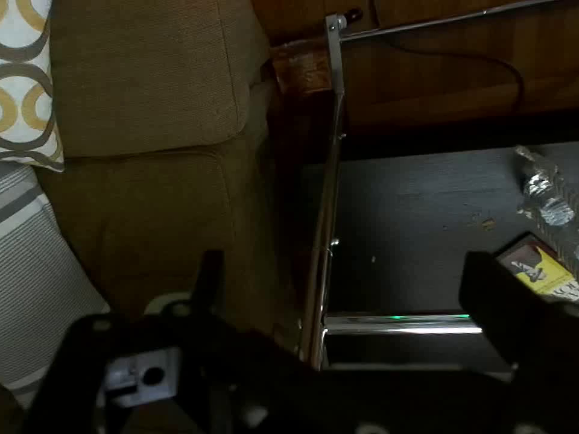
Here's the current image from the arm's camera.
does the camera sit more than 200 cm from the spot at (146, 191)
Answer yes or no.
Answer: no
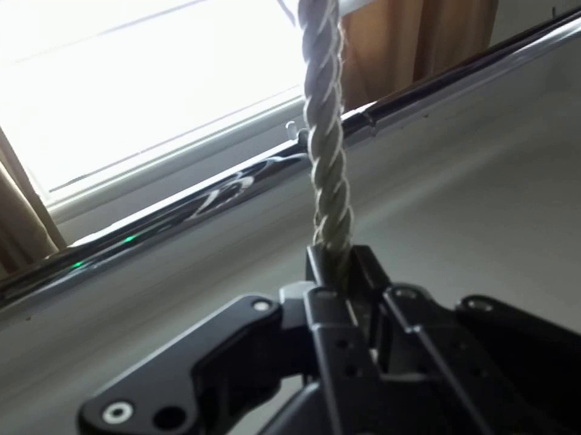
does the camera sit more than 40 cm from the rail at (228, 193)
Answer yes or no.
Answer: no
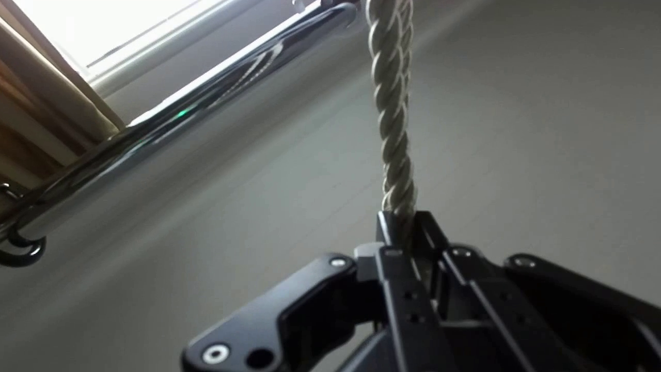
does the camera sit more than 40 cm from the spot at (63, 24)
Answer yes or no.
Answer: yes
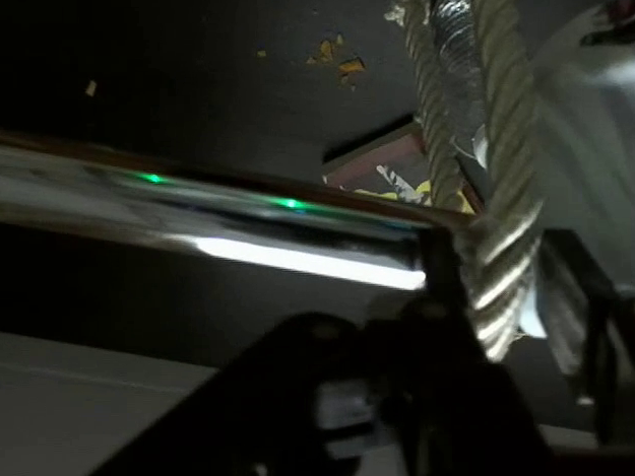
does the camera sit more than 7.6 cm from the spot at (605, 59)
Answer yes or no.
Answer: yes
